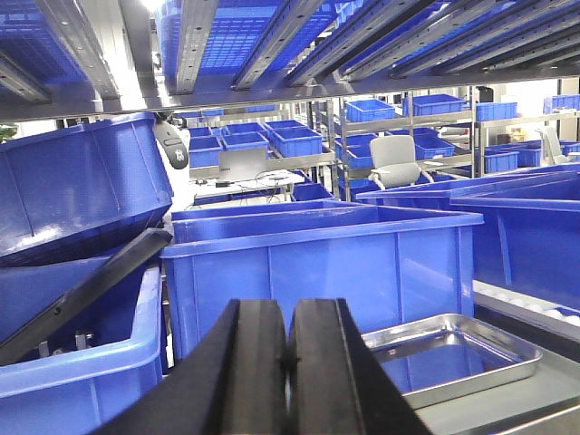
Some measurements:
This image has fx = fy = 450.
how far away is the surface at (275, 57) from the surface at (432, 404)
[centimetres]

Approx. 66.0cm

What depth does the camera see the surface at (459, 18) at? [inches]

Approx. 30.7in

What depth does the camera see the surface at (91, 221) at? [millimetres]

Approx. 691mm

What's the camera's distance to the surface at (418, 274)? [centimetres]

Approx. 67.0cm

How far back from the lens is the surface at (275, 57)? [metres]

Approx. 0.880m

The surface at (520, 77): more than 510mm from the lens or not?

Yes

